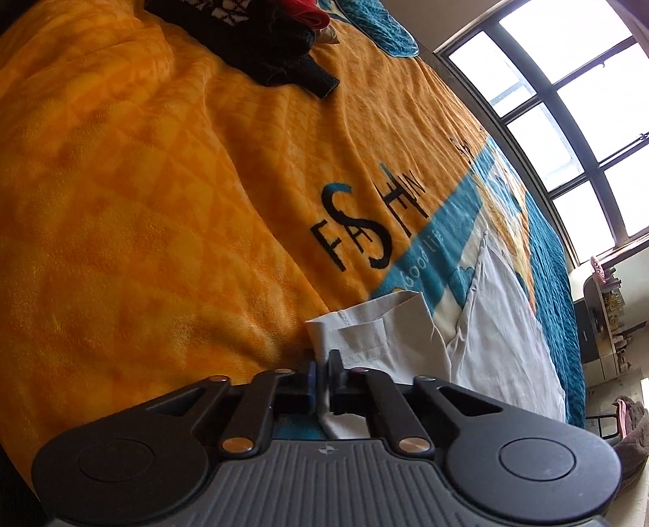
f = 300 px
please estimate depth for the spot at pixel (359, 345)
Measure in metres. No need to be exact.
About 0.19 metres.
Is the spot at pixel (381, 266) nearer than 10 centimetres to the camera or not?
Nope.
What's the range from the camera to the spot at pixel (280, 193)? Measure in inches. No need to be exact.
About 8 inches.
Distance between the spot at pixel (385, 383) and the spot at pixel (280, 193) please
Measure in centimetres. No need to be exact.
About 15 centimetres.
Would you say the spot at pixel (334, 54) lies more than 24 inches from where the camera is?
Nope.
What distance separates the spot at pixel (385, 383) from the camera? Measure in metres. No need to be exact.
About 0.09 metres.
